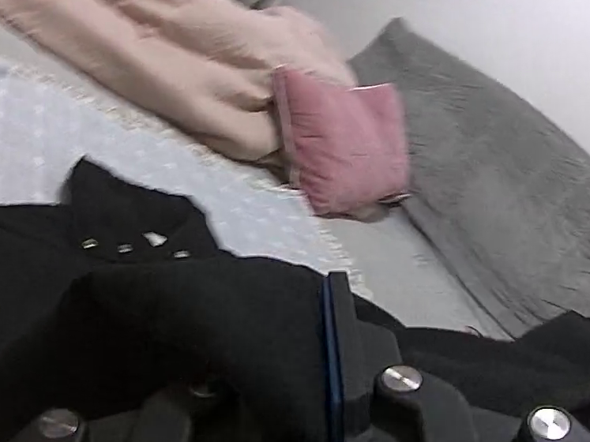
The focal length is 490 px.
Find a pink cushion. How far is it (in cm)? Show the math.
Pixel: (343, 136)
Edge pixels: (335, 84), (357, 209)
Size in the image = sqrt((357 - 335)**2 + (209 - 84)**2) = 127 px
Actual size ~ 33.4 cm
Distance from the camera = focal length * actual size / size in the image = 490 * 33.4 / 127 = 128.9 cm
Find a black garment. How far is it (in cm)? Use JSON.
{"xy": [146, 301], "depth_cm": 10.2}
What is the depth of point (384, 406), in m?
0.078
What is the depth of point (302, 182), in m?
1.156
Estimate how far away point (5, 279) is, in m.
0.344
